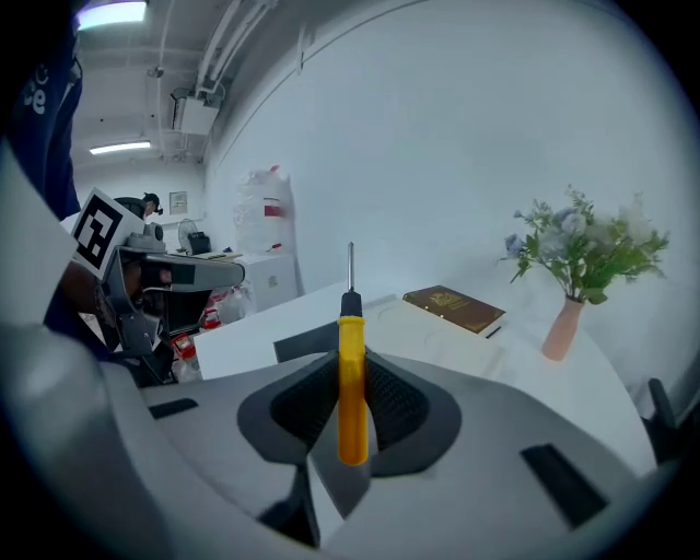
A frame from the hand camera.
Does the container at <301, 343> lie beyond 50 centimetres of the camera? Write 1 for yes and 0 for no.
0
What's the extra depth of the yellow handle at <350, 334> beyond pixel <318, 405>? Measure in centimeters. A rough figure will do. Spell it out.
three centimetres
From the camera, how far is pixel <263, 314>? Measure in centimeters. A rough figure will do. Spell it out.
forty-four centimetres
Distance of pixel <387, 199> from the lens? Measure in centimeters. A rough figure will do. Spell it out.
fifty-six centimetres
